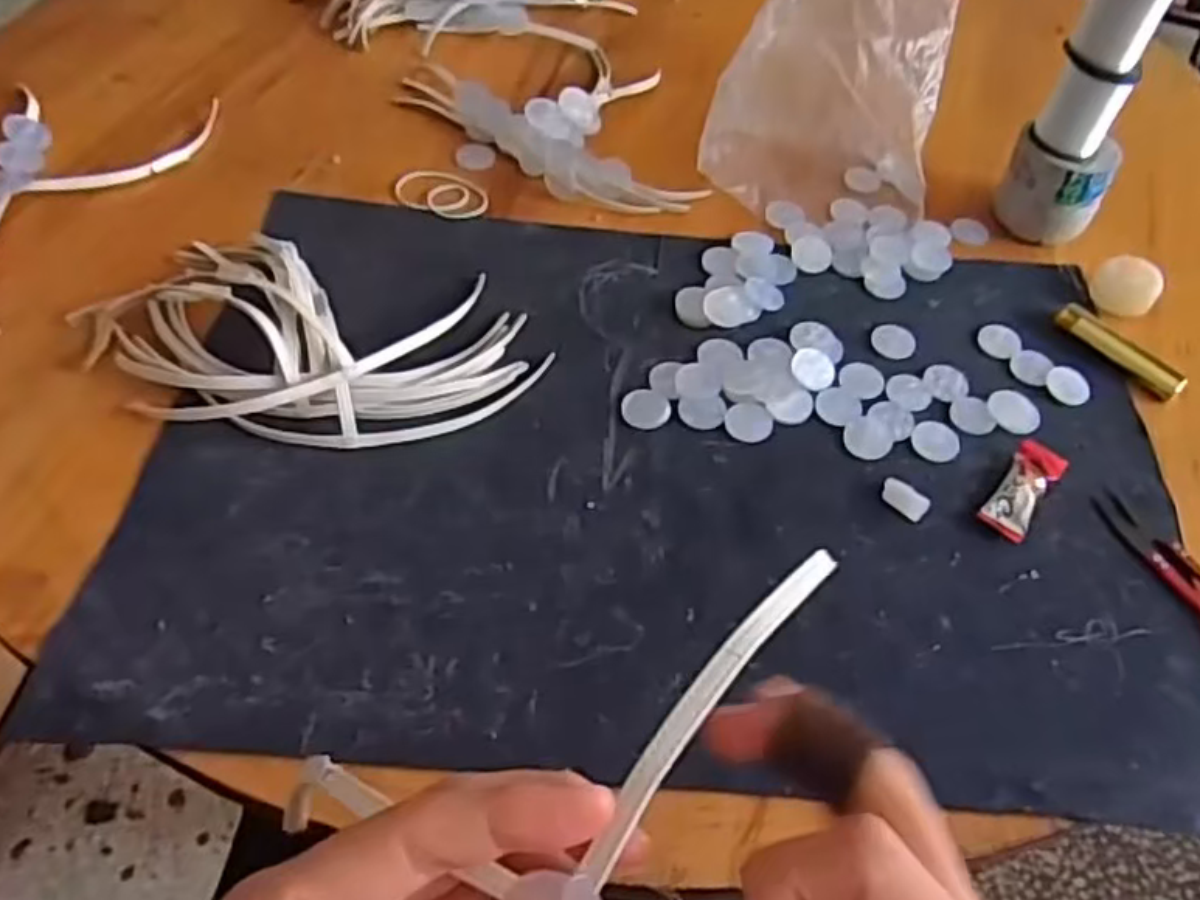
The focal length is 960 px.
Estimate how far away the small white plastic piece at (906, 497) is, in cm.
48.3
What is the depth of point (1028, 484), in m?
0.490
